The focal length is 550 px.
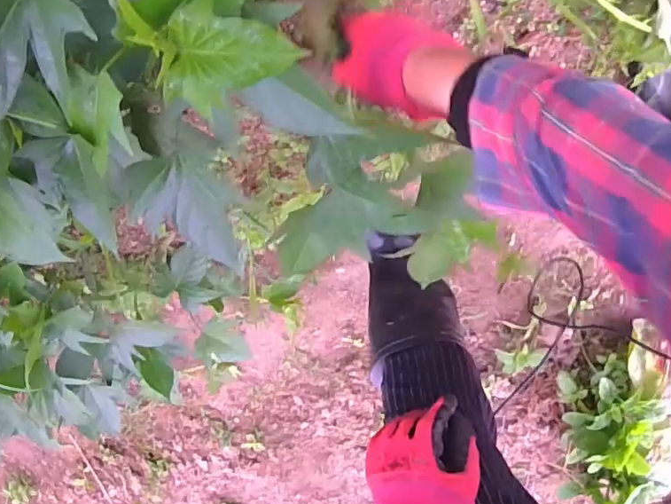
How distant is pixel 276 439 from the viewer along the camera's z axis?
1.13 m

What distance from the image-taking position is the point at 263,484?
1.20m

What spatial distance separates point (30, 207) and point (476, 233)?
0.40 m

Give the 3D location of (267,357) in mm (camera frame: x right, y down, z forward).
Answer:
(-140, 205, 1059)

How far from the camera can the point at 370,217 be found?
0.47 metres

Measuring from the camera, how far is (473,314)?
0.93m

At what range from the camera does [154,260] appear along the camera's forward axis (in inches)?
27.77

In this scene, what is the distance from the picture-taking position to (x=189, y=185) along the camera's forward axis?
1.333ft

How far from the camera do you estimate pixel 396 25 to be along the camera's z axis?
0.38 meters

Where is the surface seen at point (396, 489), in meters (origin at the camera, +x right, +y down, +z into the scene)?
(0.040, 0.201, 0.432)

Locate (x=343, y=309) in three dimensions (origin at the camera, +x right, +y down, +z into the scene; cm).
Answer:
(1.3, 10.2, 97.7)

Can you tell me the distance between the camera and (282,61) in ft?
0.89

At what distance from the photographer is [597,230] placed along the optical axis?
253 mm
